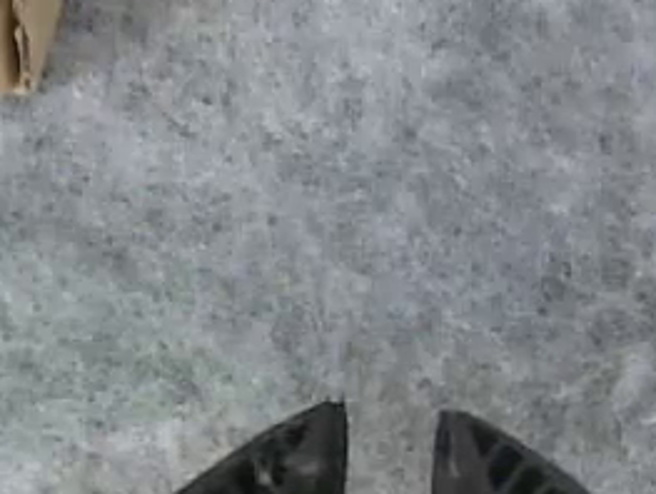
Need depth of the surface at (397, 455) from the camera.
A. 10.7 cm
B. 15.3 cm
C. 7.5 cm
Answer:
B
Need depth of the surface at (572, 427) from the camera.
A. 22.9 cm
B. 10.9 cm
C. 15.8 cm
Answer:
C
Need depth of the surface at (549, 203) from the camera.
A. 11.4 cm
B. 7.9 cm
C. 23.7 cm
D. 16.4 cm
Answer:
D
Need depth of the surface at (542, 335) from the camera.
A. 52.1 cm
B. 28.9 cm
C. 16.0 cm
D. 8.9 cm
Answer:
C
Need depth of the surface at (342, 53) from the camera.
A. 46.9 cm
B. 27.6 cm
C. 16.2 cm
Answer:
C
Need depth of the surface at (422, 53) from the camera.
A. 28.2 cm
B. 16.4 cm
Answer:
B
